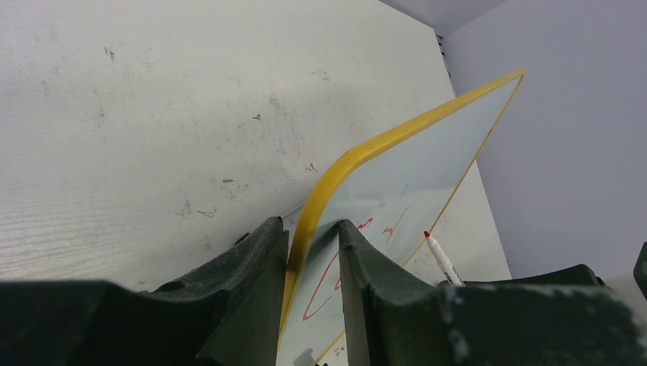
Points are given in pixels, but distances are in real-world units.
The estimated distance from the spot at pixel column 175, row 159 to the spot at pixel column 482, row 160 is 85.0 centimetres.
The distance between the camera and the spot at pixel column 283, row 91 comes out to 43.2 centimetres.
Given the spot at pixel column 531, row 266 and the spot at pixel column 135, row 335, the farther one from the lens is the spot at pixel column 531, row 266.
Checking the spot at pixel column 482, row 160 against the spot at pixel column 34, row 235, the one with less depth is the spot at pixel column 34, row 235.
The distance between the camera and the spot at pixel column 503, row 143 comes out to 87.9 centimetres.
